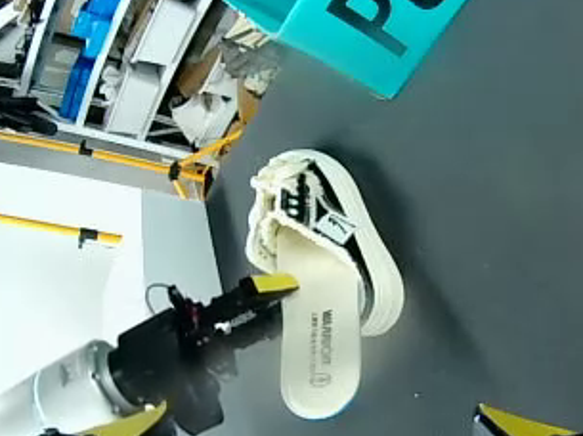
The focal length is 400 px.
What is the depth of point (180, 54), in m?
1.93
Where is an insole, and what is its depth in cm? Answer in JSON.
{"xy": [320, 335], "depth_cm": 34.2}
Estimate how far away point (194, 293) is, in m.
0.63
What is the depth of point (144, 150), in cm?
231.5
